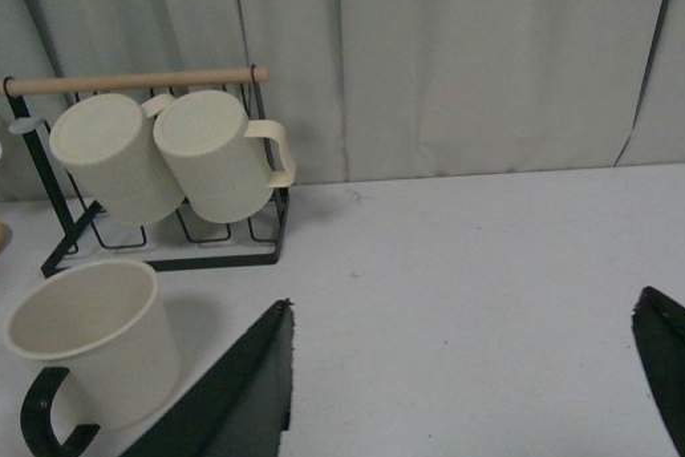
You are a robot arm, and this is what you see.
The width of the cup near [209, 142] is 9.3 cm.
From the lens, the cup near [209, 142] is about 41.9 cm away.
